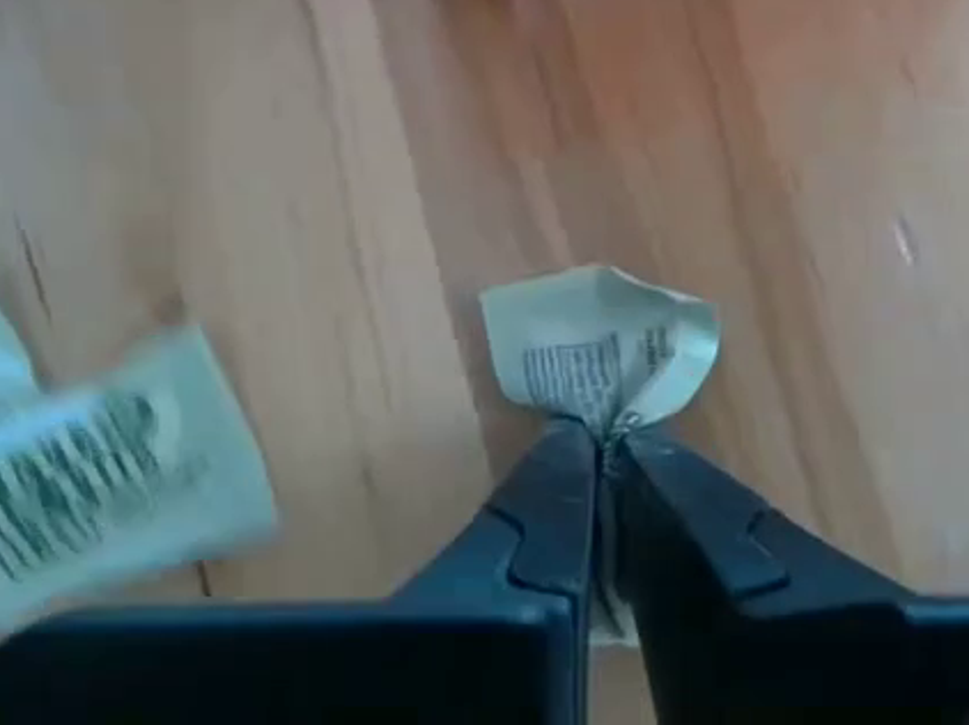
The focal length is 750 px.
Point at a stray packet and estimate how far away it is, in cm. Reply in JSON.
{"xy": [102, 487], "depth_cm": 12.2}
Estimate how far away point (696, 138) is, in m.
0.110
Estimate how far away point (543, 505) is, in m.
0.076
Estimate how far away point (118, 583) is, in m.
0.122
